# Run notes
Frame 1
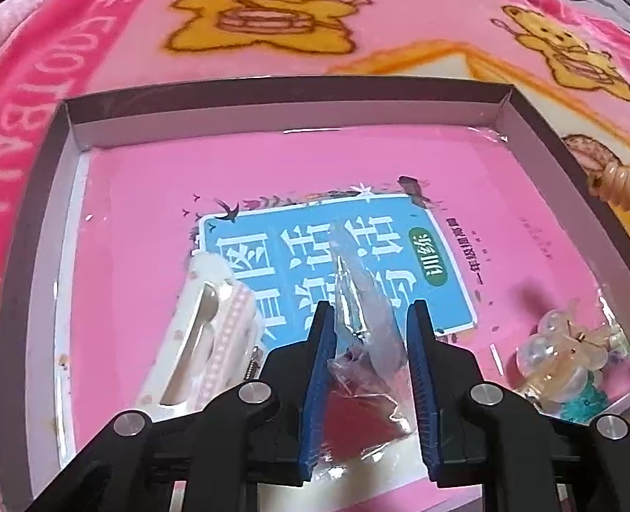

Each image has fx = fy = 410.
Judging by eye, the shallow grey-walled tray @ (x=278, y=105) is twenty-three centimetres from the camera.
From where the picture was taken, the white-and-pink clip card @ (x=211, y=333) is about fourteen centimetres away.
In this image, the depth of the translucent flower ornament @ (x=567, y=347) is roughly sixteen centimetres.
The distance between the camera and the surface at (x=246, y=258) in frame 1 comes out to nineteen centimetres.
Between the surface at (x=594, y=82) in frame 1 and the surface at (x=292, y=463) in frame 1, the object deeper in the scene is the surface at (x=594, y=82) in frame 1.
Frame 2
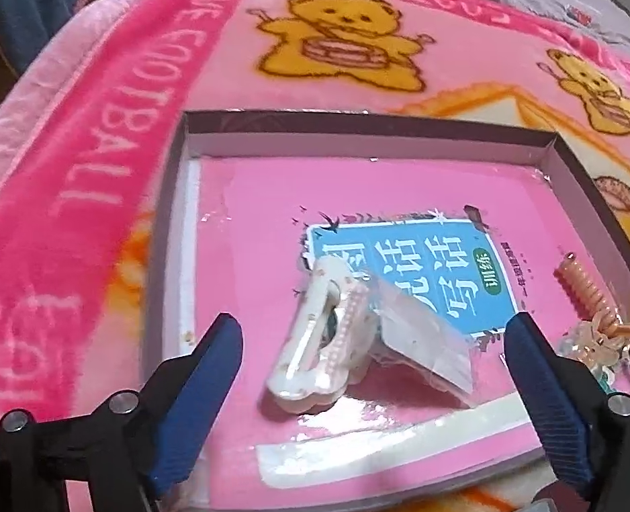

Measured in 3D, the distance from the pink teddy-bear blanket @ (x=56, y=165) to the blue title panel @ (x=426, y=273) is twenty-six centimetres.
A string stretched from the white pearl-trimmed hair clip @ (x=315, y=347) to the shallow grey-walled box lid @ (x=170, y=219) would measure eleven centimetres.
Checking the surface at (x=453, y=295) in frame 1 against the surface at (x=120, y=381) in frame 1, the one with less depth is the surface at (x=120, y=381) in frame 1.
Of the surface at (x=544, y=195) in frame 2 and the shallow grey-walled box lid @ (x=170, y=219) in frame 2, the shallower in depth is the shallow grey-walled box lid @ (x=170, y=219) in frame 2.
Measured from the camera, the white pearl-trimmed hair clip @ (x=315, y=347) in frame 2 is eighteen centimetres away.
